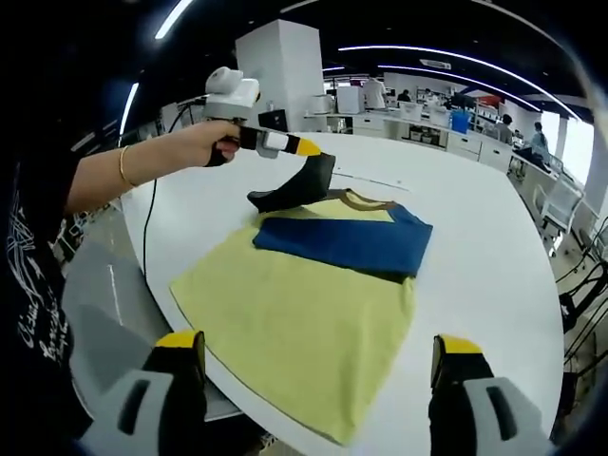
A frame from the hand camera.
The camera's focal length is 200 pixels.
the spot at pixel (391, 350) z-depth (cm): 20
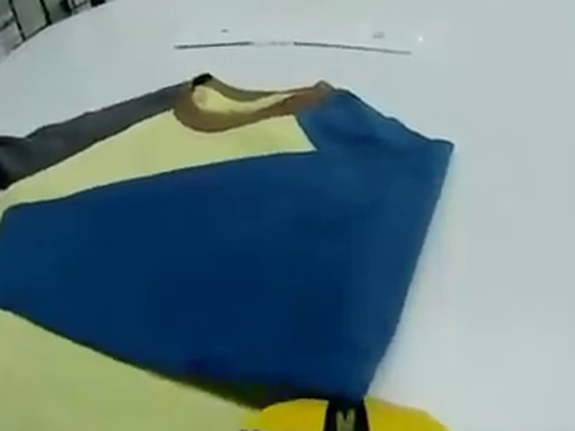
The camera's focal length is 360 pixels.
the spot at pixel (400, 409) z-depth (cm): 9
